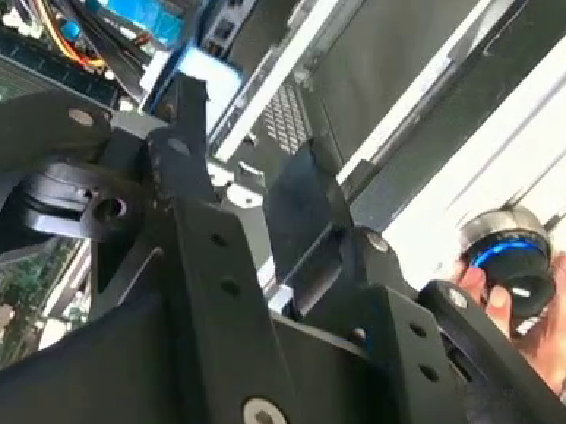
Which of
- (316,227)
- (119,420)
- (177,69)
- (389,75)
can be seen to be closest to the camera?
(119,420)

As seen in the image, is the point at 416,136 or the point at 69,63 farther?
the point at 69,63

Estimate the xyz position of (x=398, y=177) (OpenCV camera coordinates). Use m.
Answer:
(0.040, -0.013, 0.213)

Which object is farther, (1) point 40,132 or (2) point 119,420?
(1) point 40,132

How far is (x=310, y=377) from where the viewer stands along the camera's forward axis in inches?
3.31

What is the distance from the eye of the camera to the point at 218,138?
223mm

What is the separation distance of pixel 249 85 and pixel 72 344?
156 millimetres

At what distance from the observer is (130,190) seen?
10.3cm

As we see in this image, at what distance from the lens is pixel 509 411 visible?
0.337 ft

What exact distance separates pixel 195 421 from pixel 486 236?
409 millimetres

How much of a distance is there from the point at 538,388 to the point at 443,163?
0.116 metres

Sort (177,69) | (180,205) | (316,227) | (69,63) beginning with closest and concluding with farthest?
(180,205) → (316,227) → (177,69) → (69,63)

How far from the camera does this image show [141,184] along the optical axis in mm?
107

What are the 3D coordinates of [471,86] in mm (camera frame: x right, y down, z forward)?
(61, -41, 194)

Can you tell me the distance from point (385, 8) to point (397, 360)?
254mm

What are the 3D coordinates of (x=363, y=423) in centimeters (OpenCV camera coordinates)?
(1.1, 2.8, 8.2)

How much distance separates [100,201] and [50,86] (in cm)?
26.5

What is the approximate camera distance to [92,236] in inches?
4.04

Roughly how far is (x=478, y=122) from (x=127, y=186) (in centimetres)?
13.9

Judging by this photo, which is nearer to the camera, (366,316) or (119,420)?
(119,420)

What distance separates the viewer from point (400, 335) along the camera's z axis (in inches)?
3.60

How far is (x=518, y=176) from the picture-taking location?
17.16 inches

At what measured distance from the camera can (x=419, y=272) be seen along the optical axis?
484 mm
